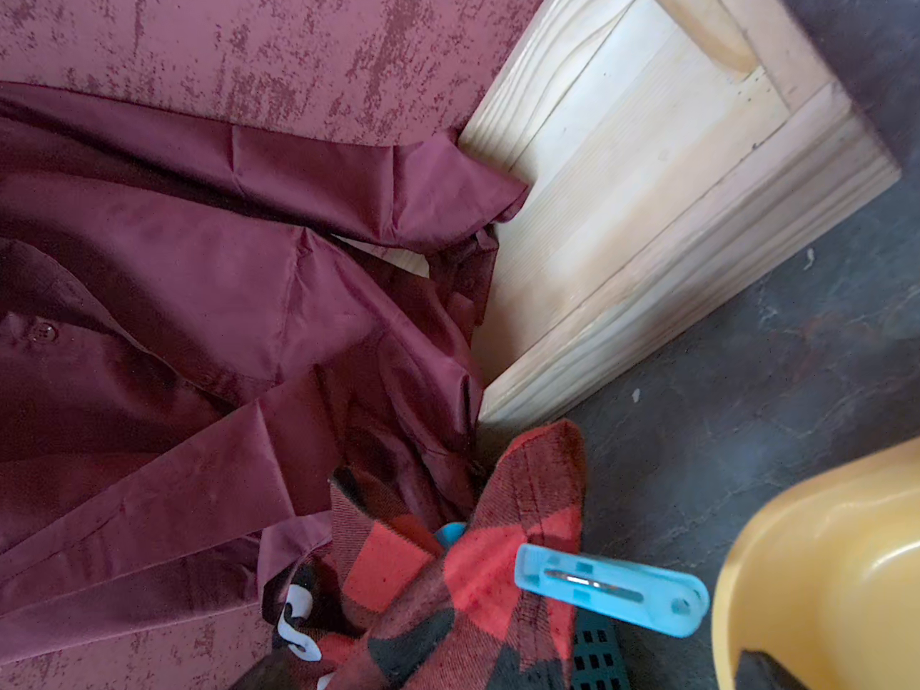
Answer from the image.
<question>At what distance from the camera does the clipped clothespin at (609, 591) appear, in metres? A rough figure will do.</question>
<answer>That's 0.14 metres.</answer>
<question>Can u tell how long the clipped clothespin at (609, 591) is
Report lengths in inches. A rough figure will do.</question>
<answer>About 2 inches, I think.</answer>
